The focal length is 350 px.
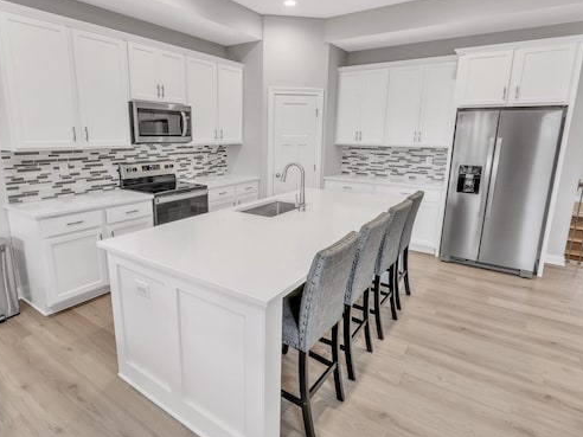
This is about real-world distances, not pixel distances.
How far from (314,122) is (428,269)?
7.59ft

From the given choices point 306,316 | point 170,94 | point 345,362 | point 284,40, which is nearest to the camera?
point 306,316

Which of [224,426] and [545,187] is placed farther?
[545,187]

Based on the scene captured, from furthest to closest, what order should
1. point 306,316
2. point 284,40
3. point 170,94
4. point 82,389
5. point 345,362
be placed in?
point 284,40 → point 170,94 → point 345,362 → point 82,389 → point 306,316

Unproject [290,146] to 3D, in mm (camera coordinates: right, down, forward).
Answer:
(-24, -983, 4712)

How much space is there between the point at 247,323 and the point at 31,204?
247 centimetres

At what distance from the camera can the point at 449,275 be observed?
3937 mm

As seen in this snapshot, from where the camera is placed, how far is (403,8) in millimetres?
3963

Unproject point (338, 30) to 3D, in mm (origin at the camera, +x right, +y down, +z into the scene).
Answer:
(572, -2369, 4373)

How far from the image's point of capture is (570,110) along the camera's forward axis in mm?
3547

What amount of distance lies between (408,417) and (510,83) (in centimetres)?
341

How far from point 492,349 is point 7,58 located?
4.08m

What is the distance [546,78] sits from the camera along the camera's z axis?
3586 mm

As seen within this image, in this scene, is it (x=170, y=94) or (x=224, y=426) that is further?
(x=170, y=94)

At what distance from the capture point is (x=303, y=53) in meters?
4.49

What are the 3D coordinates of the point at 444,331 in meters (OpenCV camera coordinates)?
(1.18, 0.87, 2.85)

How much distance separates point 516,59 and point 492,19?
478 mm

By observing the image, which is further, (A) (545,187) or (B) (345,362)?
(A) (545,187)

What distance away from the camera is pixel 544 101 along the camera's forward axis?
3.61 meters

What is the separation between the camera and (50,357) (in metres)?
2.25

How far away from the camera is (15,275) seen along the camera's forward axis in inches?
111

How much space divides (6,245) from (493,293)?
4.33 meters

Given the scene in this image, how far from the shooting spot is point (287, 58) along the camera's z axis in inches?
175
